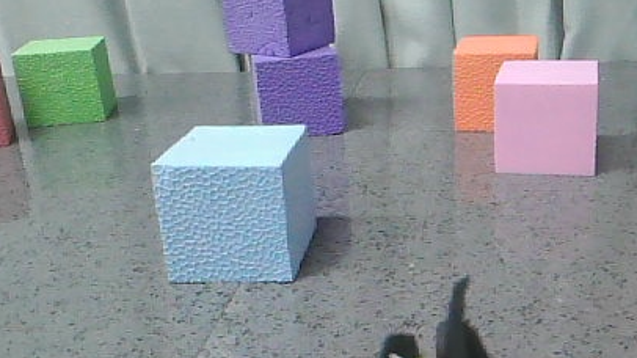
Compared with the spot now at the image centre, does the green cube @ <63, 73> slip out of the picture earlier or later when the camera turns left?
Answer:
later
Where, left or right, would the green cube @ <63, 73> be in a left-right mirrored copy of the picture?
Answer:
right
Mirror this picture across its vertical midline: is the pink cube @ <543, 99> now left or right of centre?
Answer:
left
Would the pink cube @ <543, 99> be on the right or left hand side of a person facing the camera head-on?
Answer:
left
